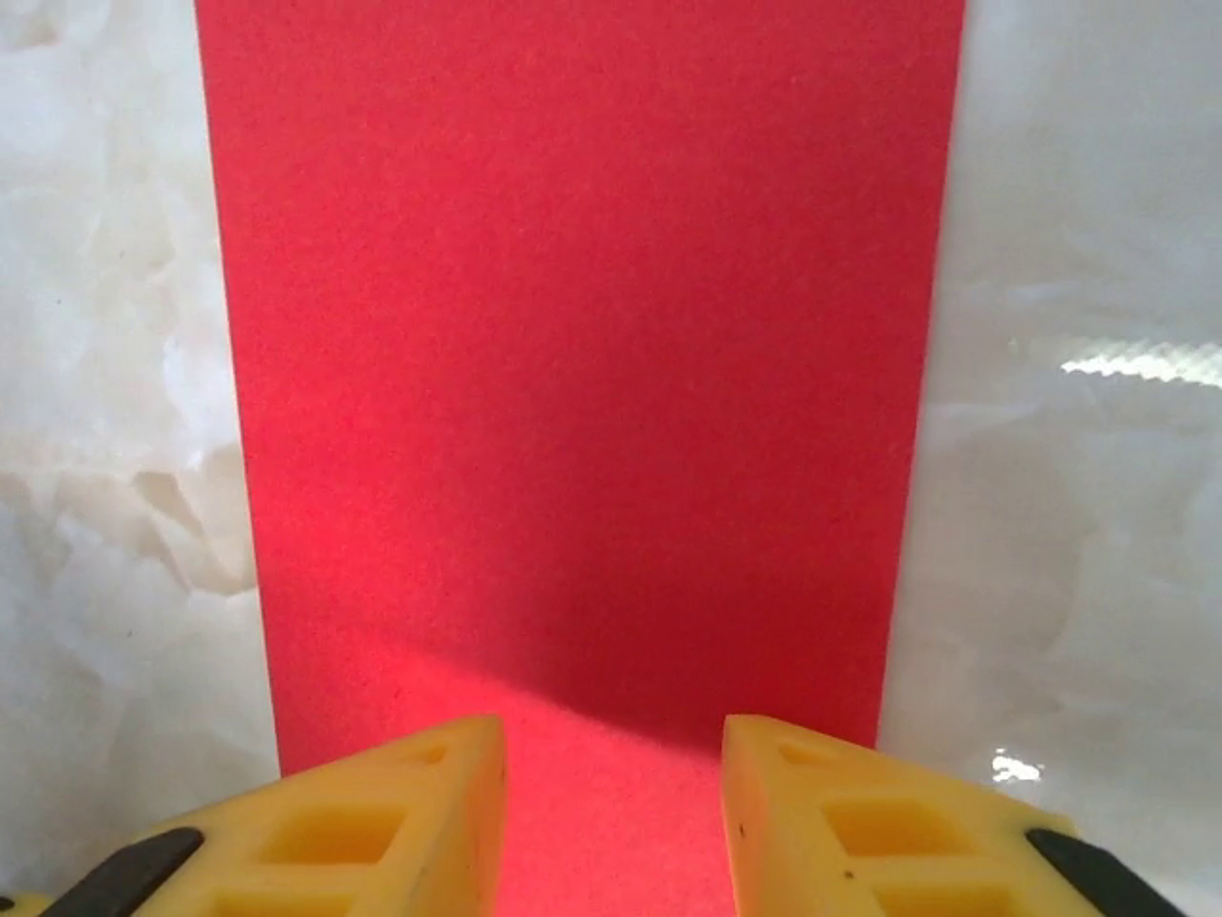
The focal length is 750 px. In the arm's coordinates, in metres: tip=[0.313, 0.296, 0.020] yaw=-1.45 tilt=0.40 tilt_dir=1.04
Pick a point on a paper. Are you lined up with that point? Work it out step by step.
Paper: at (575, 344)
Spot straight below the gripper: (640, 708)
Error right in the image: about -0.008 m
Error up in the image: about 0.049 m
Image right, in the arm's axes = (cos(yaw), sin(yaw)) = (cos(-1.45), sin(-1.45)) = (0.121, -0.993)
Image up, in the arm's axes = (-sin(yaw), cos(yaw)) = (0.993, 0.121)
Move = error right * image right + error up * image up = -0.008 * (0.121, -0.993) + 0.049 * (0.993, 0.121) = (0.048, 0.014) m
Target = tip + move = (0.313, 0.296) + (0.048, 0.014) = (0.361, 0.310) m
Distance to move = sqrt(0.048^2 + 0.014^2) = 0.050 m
Lined up (within 0.02 m)? 0.050 >= 0.02, so no
